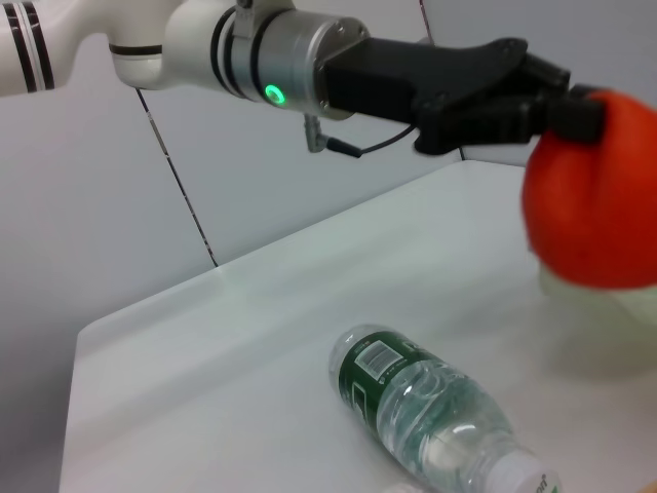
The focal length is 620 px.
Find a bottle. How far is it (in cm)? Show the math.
Location: (429, 413)
Edges: (401, 464), (479, 386)
Apparent size = sqrt((479 - 401)^2 + (464 - 386)^2) = 110 px
Real size ≈ 5.8 cm
Depth = focal length * real size / apparent size = 620 * 5.8 / 110 = 32.7 cm
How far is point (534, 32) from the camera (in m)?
0.699
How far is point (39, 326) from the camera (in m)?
0.796
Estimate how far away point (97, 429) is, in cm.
53.9
